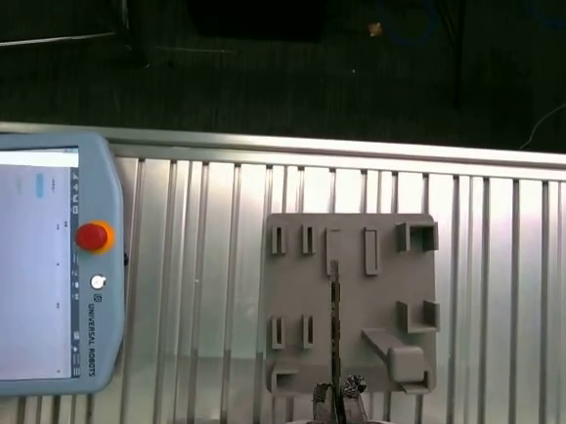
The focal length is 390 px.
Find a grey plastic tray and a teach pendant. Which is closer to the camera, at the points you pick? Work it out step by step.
Grey plastic tray: at (391, 268), depth ≈ 47.7 cm
Teach pendant: at (48, 264), depth ≈ 43.2 cm
Compare the depths: 43.2 < 47.7
Closer to the camera: teach pendant
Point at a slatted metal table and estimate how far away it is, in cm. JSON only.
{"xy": [527, 294], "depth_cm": 49.1}
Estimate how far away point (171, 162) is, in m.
0.482
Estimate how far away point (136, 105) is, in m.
1.293
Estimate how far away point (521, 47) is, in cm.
137.4
